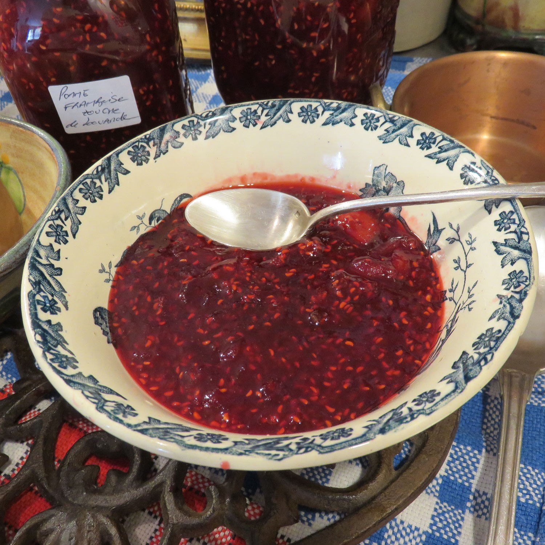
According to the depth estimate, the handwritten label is 40.2 cm from the camera.
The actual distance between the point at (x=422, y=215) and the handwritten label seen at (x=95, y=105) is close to 18.7 cm.
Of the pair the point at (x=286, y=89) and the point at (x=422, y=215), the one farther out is the point at (x=286, y=89).
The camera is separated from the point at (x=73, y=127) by 41.2 cm.
